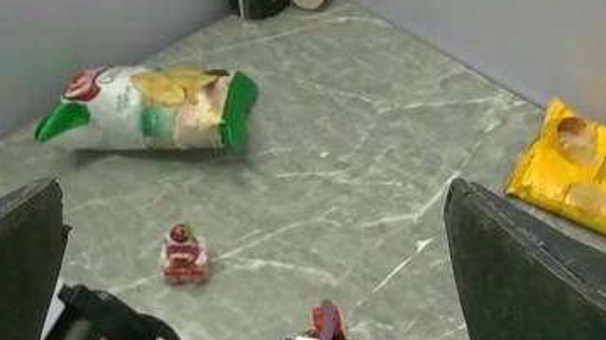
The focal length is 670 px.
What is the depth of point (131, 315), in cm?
44.8
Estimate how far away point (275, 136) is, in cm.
89.1
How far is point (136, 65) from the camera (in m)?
1.056
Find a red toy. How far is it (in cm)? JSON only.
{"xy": [183, 259], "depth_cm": 71.3}
